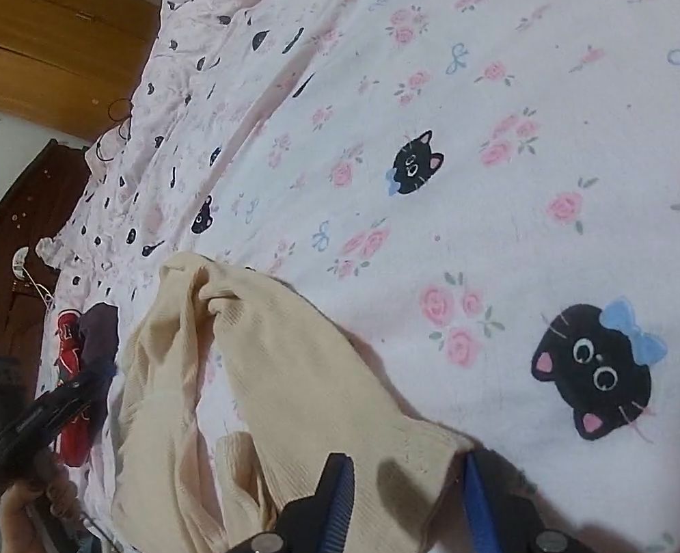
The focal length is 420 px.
**Question:** What's the z-distance of the point at (285, 340) from the camera? Reply in plain English.
**Answer:** From the look of it, the point at (285, 340) is 17.8 cm from the camera.

**Question:** What's the distance from my viewpoint to the point at (613, 115)? Reply in plain English.
**Answer:** Seen from the camera, the point at (613, 115) lies at a depth of 10.2 cm.

**Question:** Need to know the nearer one: the point at (415, 361) or the point at (342, 274). Reply in plain English.
**Answer:** Comparing the point at (415, 361) with the point at (342, 274), the nearer to the camera is the point at (415, 361).

**Question:** Determine whether the point at (417, 409) is positioned farther from the camera than the point at (590, 366). (Y/N)
**Answer:** Y

**Question:** Find the depth of the point at (491, 261). Reply in plain English.
**Answer:** The image puts the point at (491, 261) at a depth of 11.9 cm.

**Question:** Between the point at (285, 340) and the point at (613, 115), how far is it? Reply in plain English.
**Answer:** The distance from the point at (613, 115) to the point at (285, 340) is 15.0 cm.

